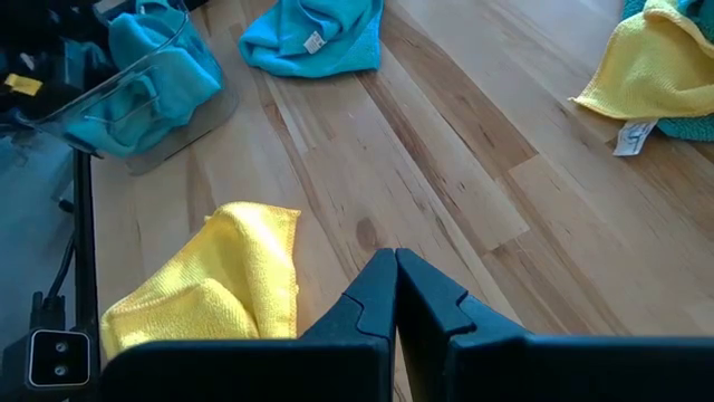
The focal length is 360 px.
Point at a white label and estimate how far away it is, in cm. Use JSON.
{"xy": [633, 134], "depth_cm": 26.6}
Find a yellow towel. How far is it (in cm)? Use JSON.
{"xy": [219, 295], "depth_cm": 26.1}
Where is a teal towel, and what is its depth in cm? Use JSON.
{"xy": [693, 128], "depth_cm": 25.3}
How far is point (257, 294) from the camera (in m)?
0.26
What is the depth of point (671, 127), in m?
0.26
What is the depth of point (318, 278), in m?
0.29
